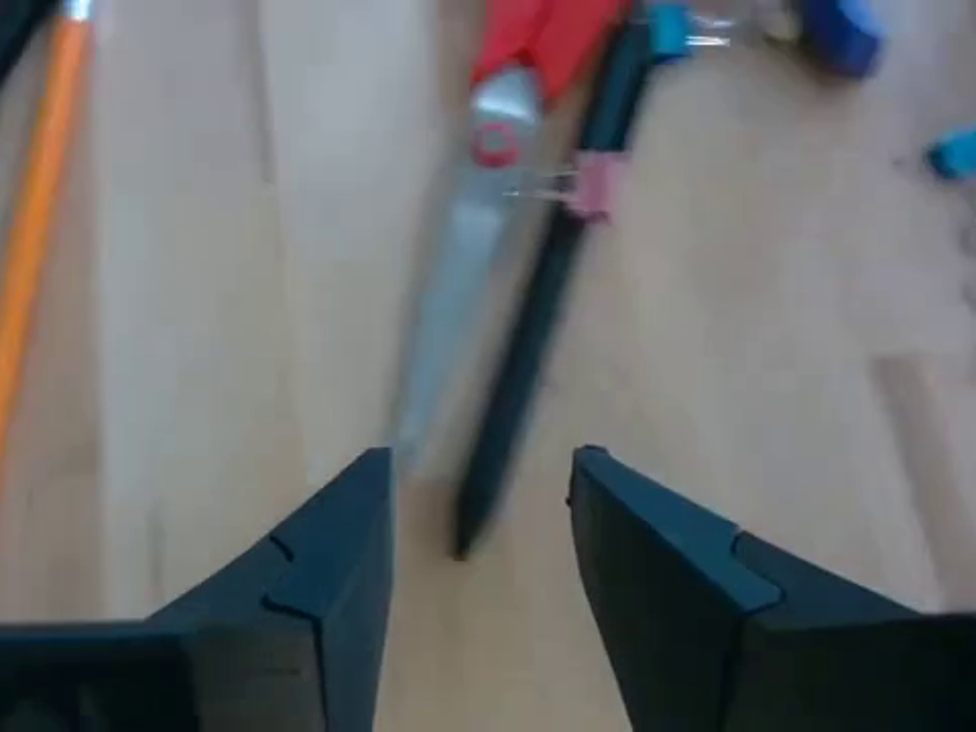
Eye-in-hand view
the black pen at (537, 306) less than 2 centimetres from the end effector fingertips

No.

